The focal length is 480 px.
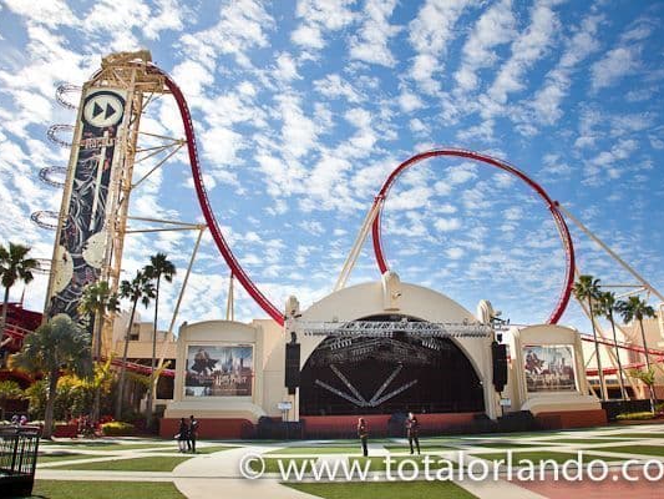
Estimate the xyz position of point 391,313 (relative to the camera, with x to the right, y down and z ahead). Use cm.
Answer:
(450, 481, 3607)

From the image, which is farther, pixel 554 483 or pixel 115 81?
pixel 115 81

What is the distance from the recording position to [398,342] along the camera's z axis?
116 feet

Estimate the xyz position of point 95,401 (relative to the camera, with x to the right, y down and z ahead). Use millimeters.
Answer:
(-15104, 9689, 31424)

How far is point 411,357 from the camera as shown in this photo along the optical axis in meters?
35.6

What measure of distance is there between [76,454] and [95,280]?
24.7m

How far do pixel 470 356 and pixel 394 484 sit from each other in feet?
87.5

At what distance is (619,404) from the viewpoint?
35.9 m

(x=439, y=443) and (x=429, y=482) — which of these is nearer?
(x=429, y=482)

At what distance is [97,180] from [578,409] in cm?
4333

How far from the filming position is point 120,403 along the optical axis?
33.8 meters

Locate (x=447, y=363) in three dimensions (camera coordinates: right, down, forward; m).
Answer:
(8.87, 8.71, 36.68)

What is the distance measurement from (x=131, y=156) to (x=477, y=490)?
4529 cm

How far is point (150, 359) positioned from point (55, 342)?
25.7 meters

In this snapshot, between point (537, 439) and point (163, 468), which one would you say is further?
point (537, 439)

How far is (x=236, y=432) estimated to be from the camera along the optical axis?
29829mm

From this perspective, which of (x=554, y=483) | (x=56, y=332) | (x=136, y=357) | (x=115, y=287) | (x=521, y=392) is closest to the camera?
(x=554, y=483)

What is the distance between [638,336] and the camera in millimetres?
54422

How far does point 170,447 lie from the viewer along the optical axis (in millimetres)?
22594

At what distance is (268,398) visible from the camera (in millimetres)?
32484

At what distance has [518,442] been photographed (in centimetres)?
2183

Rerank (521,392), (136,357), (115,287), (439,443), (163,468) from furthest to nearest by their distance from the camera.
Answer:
1. (136,357)
2. (115,287)
3. (521,392)
4. (439,443)
5. (163,468)

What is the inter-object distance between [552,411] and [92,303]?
33.4 meters
